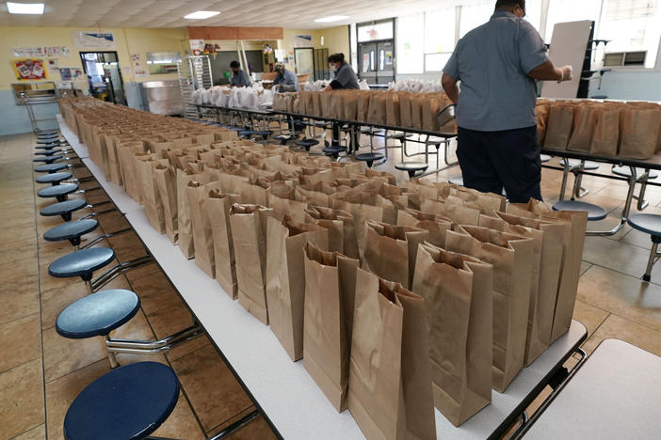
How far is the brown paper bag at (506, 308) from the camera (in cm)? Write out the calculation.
Edges: (494, 229), (494, 389)
Real size ≈ 30.6 cm
Apparent size = 389 - 229 = 160 px
Focal length ≈ 390 px
Depth = focal length × real size / apparent size = 390 × 30.6 / 160 = 74.6 cm
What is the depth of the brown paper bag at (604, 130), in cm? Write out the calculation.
Edges: (609, 109), (602, 156)
Real size ≈ 32.0 cm
Apparent size = √((609 - 602)² + (156 - 109)²) = 48 px
Depth = focal length × real size / apparent size = 390 × 32.0 / 48 = 260.0 cm
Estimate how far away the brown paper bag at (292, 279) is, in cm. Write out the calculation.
Edges: (296, 220), (294, 361)
Real size ≈ 32.3 cm
Apparent size = √((296 - 294)² + (361 - 220)²) = 141 px
Depth = focal length × real size / apparent size = 390 × 32.3 / 141 = 89.3 cm
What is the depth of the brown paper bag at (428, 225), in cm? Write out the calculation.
Edges: (397, 213), (445, 235)
Real size ≈ 11.8 cm
Apparent size = √((445 - 397)² + (235 - 213)²) = 53 px
Depth = focal length × real size / apparent size = 390 × 11.8 / 53 = 86.8 cm
